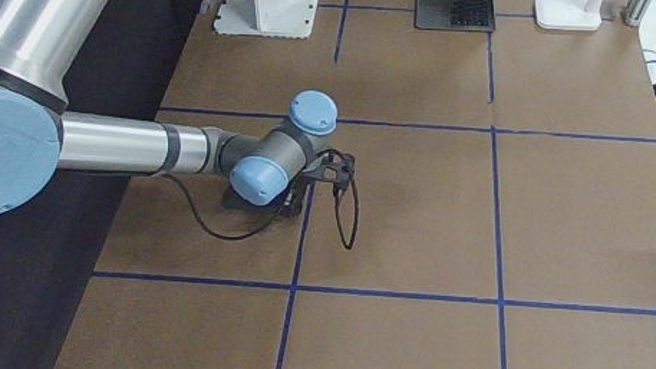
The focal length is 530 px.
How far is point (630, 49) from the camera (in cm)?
139.4
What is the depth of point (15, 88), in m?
0.47
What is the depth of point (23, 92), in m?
0.47
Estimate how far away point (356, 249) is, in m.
1.07
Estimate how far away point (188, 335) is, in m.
0.97
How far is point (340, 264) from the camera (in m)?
1.05
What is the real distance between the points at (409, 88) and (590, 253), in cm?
56.0
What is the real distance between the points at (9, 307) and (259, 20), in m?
0.84
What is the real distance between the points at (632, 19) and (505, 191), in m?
0.65
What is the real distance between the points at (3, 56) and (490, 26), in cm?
116.4
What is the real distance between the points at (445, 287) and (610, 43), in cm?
81.2
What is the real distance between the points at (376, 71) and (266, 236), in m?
0.51
